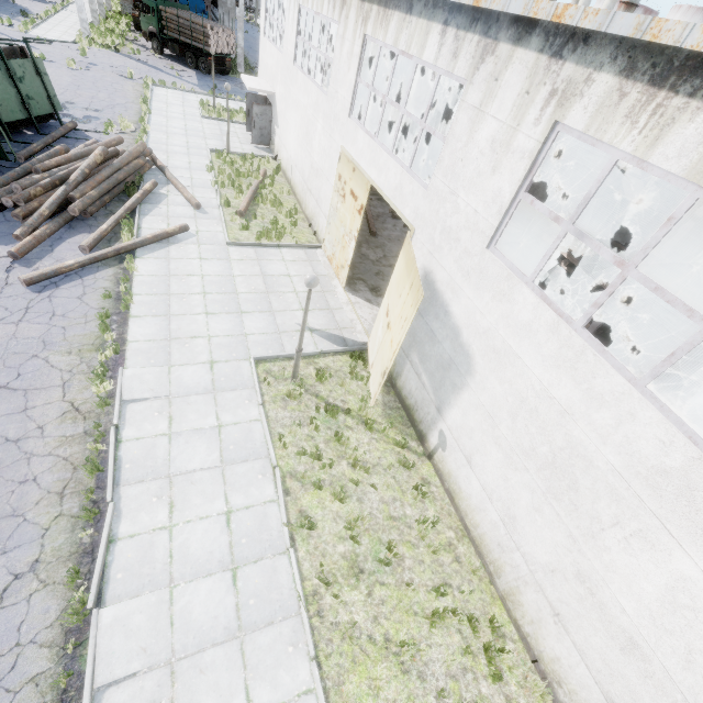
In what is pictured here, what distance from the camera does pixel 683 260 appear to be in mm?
16609

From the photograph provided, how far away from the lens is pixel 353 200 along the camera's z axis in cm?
1158

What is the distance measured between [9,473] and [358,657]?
7.10 meters

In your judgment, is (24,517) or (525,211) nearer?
(24,517)

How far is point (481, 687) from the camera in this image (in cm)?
594

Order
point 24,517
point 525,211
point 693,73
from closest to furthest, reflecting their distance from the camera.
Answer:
point 693,73
point 24,517
point 525,211

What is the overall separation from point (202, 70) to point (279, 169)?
71.4ft

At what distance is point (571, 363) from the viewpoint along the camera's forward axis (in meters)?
5.20

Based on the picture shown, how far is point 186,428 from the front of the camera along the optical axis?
26.1ft

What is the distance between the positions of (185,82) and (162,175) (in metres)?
18.9

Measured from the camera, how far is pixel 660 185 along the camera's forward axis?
17.2 meters

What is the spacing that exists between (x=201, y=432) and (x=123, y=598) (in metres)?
3.13

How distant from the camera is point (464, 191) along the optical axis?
694 centimetres

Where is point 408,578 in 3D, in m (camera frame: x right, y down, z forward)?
(1.10, 4.42, 6.85)

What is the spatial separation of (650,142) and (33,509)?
10.8 metres

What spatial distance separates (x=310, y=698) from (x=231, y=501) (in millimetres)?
3368

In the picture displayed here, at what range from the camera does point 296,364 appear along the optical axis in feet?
29.3

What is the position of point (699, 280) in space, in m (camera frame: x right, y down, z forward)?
(15.98, -3.26, 16.16)

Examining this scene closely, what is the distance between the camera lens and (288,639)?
580 centimetres

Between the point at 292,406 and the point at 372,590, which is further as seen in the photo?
the point at 292,406

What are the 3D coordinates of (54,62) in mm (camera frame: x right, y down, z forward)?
(-20697, -20161, 24484)

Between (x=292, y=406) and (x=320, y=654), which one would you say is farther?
(x=292, y=406)

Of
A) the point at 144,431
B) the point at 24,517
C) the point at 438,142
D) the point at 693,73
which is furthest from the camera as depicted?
the point at 438,142
